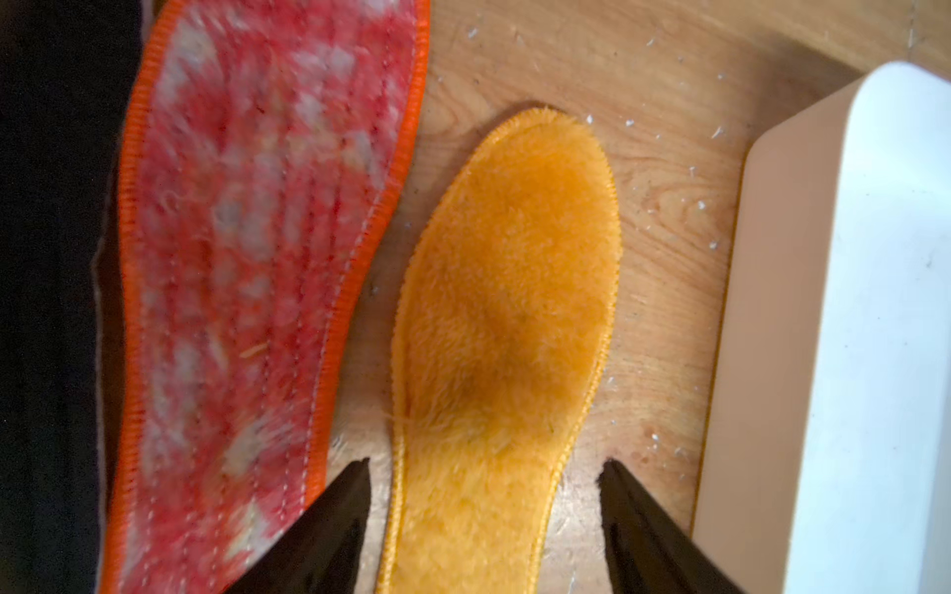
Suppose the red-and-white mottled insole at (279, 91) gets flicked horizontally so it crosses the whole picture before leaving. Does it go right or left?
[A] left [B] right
B
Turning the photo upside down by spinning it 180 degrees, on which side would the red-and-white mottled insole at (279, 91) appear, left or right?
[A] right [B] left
A
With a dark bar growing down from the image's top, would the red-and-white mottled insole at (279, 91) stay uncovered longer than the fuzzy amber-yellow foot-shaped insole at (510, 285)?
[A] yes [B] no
B
